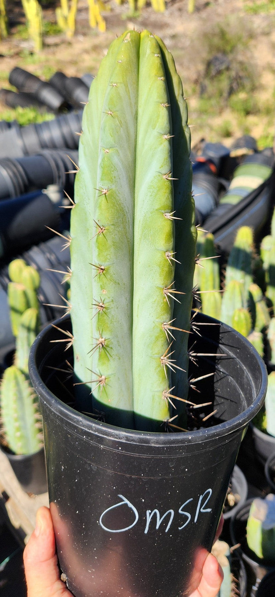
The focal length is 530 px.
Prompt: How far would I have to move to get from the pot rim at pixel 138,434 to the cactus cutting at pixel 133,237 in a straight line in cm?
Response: 14.1 cm

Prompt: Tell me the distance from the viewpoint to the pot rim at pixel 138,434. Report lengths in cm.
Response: 35.5 cm

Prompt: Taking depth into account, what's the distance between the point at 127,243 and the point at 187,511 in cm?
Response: 20.5 cm

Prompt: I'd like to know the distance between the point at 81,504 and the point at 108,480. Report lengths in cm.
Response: 4.1 cm

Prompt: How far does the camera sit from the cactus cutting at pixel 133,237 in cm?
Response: 39.3 cm

